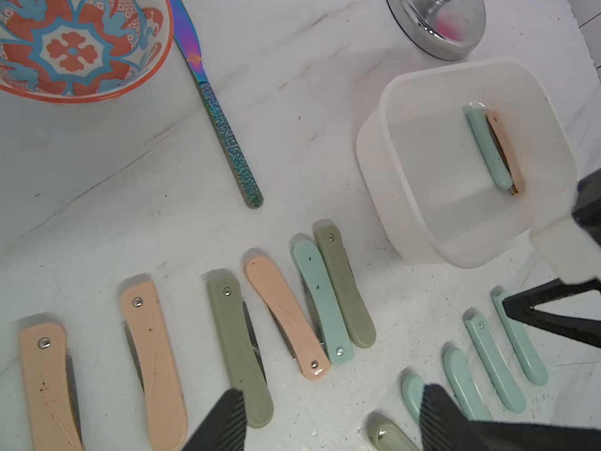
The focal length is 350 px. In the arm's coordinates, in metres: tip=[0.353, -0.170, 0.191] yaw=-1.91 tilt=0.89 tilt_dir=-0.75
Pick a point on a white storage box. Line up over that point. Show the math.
White storage box: at (408, 115)
Going straight down, the gripper lands at: (209, 358)
Gap right in the picture ≈ 0.189 m
Gap up in the picture ≈ 0.222 m
Picture right, in the arm's axes = (cos(yaw), sin(yaw)) = (cos(-1.91), sin(-1.91)) = (-0.333, -0.943)
Picture up, in the arm's axes = (-sin(yaw), cos(yaw)) = (0.943, -0.333)
Move = gap right × picture right + gap up × picture up = 0.189 × (-0.333, -0.943) + 0.222 × (0.943, -0.333) = (0.146, -0.252) m
New position = tip + move = (0.353, -0.170) + (0.146, -0.252) = (0.499, -0.422) m
Length of the move = √(0.146² + (-0.252)²) = 0.291 m
Lined up before moving (within 0.02 m)? 0.291 ≥ 0.02, so no
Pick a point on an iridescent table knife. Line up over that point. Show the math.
Iridescent table knife: at (202, 71)
Going straight down, the gripper lands at: (209, 358)
Gap right in the picture ≈ -0.025 m
Gap up in the picture ≈ 0.204 m
Picture right, in the arm's axes = (cos(yaw), sin(yaw)) = (cos(-1.91), sin(-1.91)) = (-0.333, -0.943)
Picture up, in the arm's axes = (-sin(yaw), cos(yaw)) = (0.943, -0.333)
Move = gap right × picture right + gap up × picture up = -0.025 × (-0.333, -0.943) + 0.204 × (0.943, -0.333) = (0.201, -0.044) m
New position = tip + move = (0.353, -0.170) + (0.201, -0.044) = (0.554, -0.214) m
Length of the move = √(0.201² + (-0.044)²) = 0.206 m
Lined up before moving (within 0.02 m)? 0.206 ≥ 0.02, so no
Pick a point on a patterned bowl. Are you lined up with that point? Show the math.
Patterned bowl: at (40, 3)
Going straight down, the gripper lands at: (209, 358)
Gap right in the picture ≈ -0.134 m
Gap up in the picture ≈ 0.214 m
Picture right, in the arm's axes = (cos(yaw), sin(yaw)) = (cos(-1.91), sin(-1.91)) = (-0.333, -0.943)
Picture up, in the arm's axes = (-sin(yaw), cos(yaw)) = (0.943, -0.333)
Move = gap right × picture right + gap up × picture up = -0.134 × (-0.333, -0.943) + 0.214 × (0.943, -0.333) = (0.246, 0.055) m
New position = tip + move = (0.353, -0.170) + (0.246, 0.055) = (0.599, -0.115) m
Length of the move = √(0.246² + 0.055²) = 0.252 m
Lined up (within 0.02 m)? 0.252 ≥ 0.02, so no
